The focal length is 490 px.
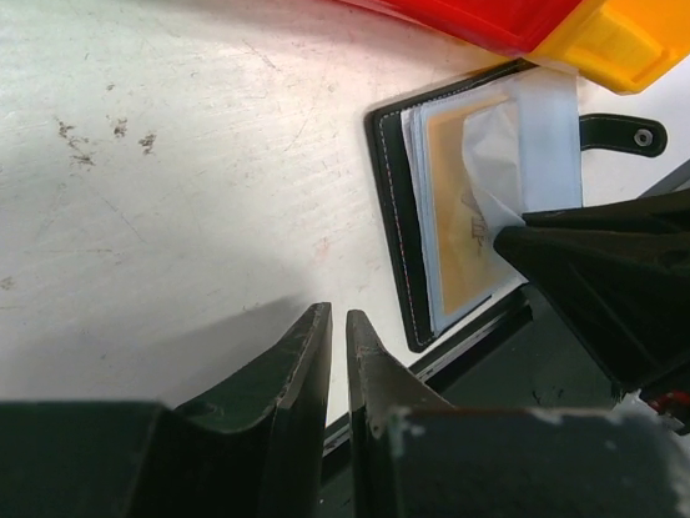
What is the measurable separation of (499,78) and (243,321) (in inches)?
6.11

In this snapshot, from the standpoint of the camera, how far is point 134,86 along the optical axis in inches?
4.79

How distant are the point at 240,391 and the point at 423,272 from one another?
13.0 cm

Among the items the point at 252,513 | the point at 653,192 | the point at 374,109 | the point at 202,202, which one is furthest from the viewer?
the point at 653,192

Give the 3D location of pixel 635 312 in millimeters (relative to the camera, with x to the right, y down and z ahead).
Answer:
(105, 19, 173)

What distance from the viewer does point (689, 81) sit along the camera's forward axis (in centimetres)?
41.7

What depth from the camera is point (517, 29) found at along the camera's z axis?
6.58 inches

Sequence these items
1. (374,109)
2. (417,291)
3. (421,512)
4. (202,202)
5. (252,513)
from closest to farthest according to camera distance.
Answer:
(421,512) → (252,513) → (202,202) → (374,109) → (417,291)

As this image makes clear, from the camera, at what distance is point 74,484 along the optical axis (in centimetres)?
3.0

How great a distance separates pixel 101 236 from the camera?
0.12 m

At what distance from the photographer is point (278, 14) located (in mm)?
145

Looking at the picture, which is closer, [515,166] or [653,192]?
[515,166]

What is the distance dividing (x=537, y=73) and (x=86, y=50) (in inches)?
7.81

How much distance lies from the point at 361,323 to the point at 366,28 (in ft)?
0.34

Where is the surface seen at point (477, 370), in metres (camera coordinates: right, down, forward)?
(0.069, 0.058, 0.254)

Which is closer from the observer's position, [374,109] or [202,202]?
[202,202]

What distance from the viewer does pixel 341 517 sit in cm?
19.7

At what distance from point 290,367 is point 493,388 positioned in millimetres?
201

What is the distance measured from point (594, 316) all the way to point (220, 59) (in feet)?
0.53

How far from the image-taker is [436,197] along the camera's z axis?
197 mm

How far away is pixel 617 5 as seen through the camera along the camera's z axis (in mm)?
194

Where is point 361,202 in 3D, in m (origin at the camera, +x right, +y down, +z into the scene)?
(0.006, -0.020, 0.178)
